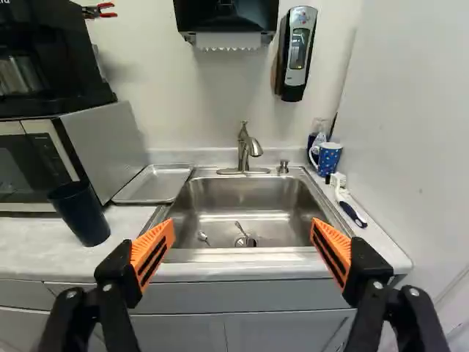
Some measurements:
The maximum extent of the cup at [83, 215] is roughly nineteen centimetres.
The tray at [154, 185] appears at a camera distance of seventy-six centimetres.
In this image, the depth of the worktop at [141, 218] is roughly fifty-eight centimetres.
